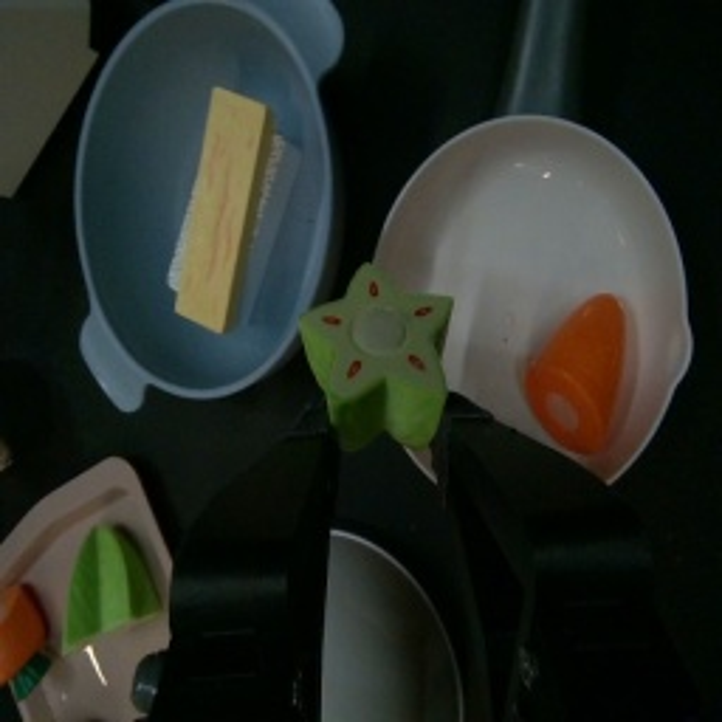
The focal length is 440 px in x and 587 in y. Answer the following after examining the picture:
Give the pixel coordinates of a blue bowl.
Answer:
(198,198)

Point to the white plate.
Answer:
[523, 215]

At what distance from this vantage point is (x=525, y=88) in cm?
23.7

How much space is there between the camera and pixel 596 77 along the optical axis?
236mm

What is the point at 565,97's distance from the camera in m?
0.234

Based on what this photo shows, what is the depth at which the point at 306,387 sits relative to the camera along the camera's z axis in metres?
0.283

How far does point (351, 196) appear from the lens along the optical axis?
0.272m

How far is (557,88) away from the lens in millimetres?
233
